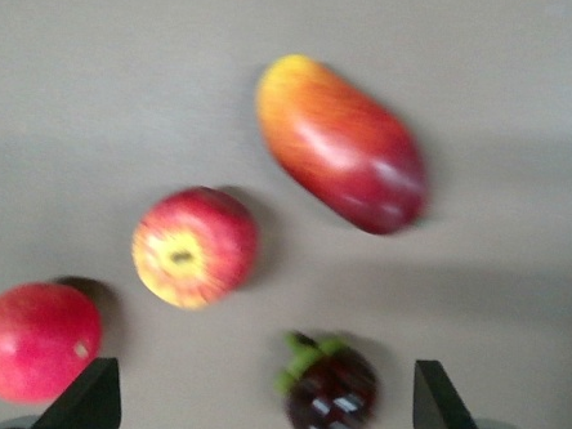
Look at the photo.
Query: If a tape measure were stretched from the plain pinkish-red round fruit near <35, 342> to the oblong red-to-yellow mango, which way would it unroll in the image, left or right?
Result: right
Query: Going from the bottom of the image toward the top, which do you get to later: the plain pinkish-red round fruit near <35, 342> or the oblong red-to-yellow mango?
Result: the oblong red-to-yellow mango
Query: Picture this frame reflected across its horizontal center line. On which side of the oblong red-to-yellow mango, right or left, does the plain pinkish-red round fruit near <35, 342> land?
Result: left
